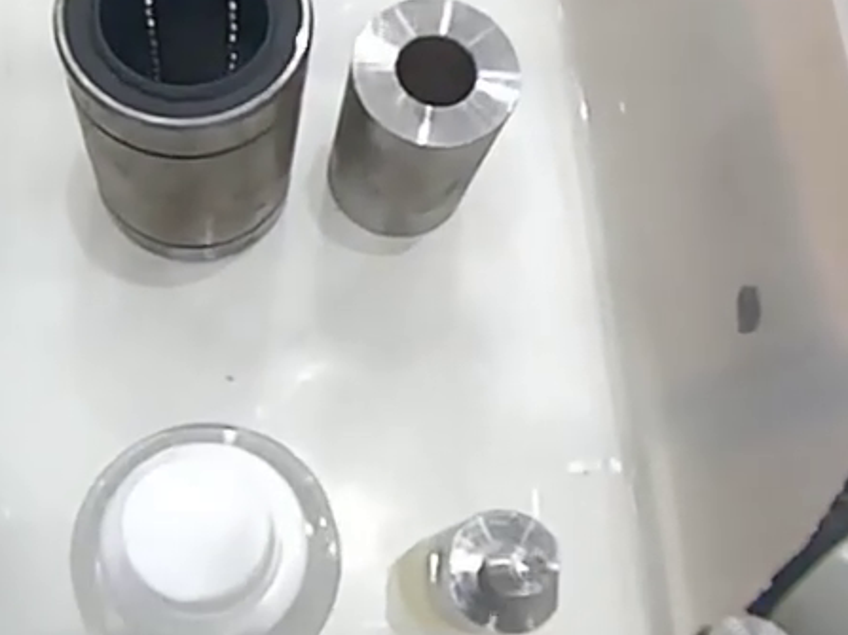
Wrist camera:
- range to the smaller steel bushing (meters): 0.198
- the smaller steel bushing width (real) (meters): 0.035
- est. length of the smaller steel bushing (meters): 0.060
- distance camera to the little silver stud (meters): 0.177
